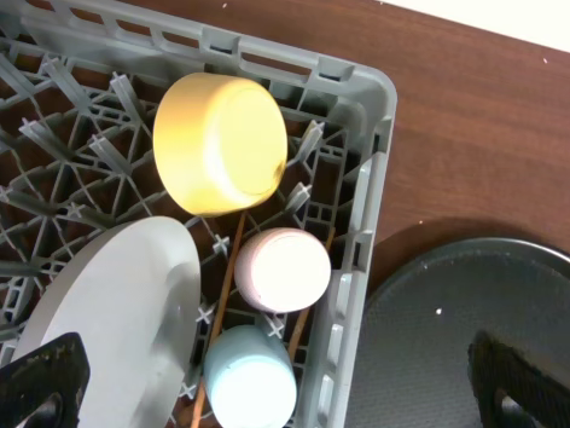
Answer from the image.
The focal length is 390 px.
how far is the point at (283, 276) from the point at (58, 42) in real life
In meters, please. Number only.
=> 0.303
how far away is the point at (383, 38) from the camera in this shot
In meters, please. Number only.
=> 0.451
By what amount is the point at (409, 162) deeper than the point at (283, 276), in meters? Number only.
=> 0.152
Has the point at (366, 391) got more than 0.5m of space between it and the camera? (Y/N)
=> N
